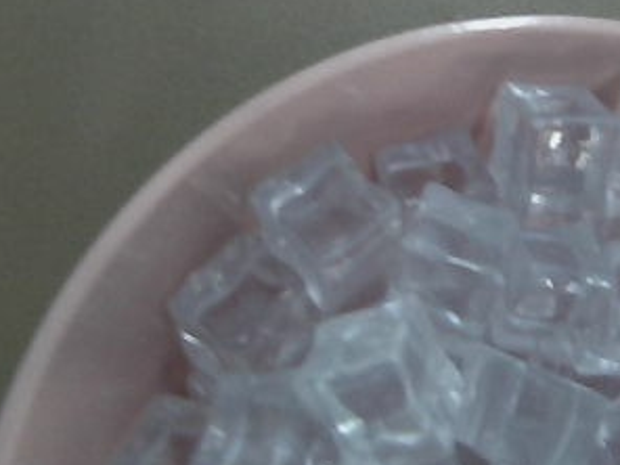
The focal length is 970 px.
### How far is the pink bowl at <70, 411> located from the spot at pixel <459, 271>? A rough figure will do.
0.07m

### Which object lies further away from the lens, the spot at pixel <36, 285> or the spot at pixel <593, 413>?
the spot at pixel <36, 285>

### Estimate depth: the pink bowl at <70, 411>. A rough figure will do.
0.18m

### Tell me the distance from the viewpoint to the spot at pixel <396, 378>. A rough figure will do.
0.17m

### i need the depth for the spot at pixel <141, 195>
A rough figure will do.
0.17m

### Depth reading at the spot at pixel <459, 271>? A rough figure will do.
0.19m

